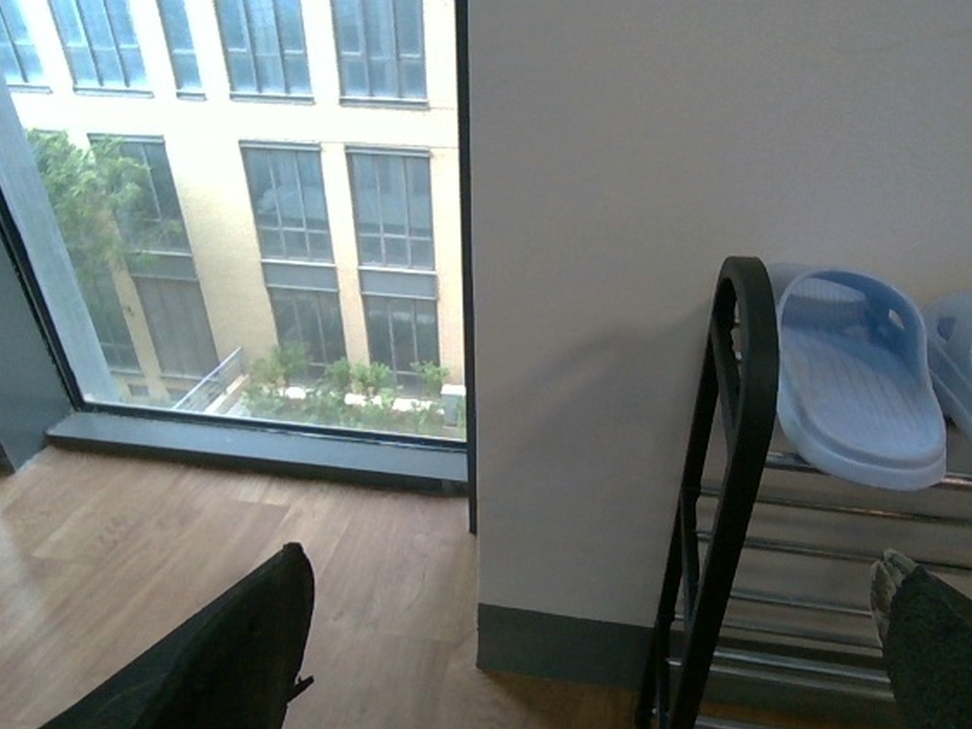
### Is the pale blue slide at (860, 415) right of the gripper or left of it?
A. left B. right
B

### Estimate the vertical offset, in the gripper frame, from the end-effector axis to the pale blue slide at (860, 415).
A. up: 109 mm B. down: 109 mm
B

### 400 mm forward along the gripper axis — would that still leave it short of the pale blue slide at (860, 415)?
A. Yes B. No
B

